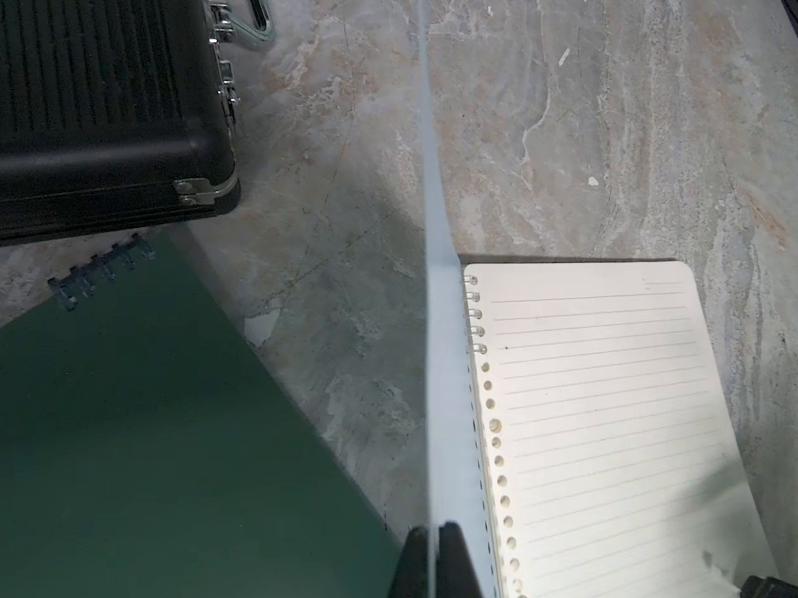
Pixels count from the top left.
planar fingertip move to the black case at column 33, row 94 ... 16 centimeters to the left / 8 centimeters up
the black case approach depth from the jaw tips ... 12 centimeters
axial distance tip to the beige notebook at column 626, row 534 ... 10 centimeters
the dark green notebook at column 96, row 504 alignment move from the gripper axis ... 15 centimeters to the left / 7 centimeters down
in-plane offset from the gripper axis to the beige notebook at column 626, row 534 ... 11 centimeters to the right / 14 centimeters down
